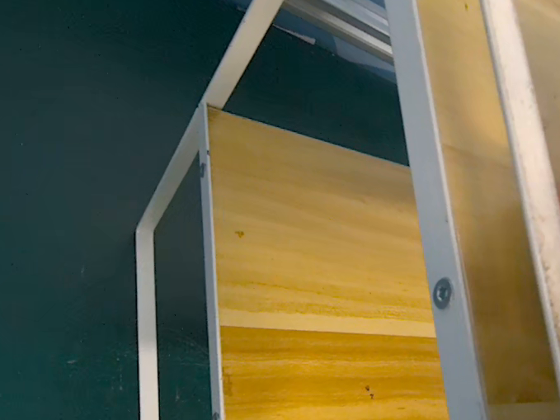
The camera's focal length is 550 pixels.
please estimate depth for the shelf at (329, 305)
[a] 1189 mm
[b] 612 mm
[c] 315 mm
c
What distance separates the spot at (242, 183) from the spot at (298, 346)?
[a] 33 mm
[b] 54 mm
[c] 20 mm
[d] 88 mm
d
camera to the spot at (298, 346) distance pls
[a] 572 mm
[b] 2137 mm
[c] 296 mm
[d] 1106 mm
c
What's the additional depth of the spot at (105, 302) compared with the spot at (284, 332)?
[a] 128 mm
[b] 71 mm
a
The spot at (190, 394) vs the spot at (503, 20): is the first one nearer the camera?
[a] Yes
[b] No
b
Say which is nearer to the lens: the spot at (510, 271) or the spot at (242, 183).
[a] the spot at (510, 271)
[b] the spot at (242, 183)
a
